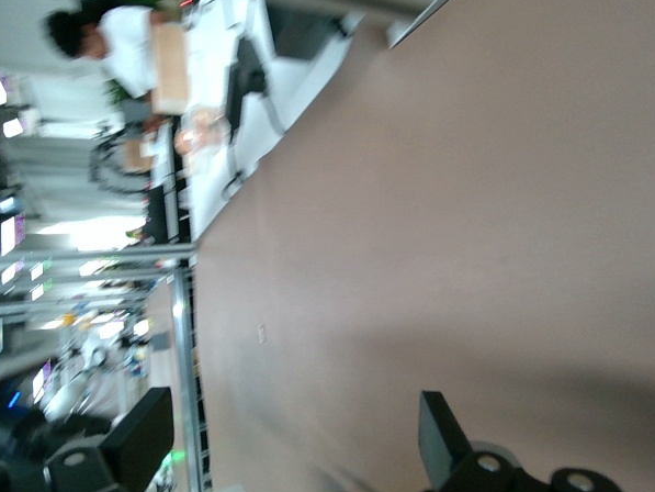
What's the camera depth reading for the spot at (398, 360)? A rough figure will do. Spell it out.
Thirty-nine centimetres
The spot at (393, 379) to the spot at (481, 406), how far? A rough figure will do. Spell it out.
Eleven centimetres
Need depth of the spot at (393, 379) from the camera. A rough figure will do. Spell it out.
Thirty-nine centimetres
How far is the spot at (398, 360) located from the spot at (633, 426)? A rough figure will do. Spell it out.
Twenty centimetres
